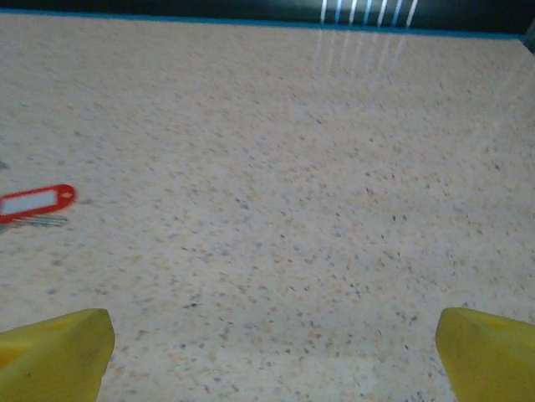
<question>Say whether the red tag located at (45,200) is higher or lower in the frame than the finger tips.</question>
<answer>The red tag located at (45,200) is higher in the frame.</answer>
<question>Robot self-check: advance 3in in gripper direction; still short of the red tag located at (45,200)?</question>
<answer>Yes.</answer>
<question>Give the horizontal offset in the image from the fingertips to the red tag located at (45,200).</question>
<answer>About 5.7in left, I think.</answer>
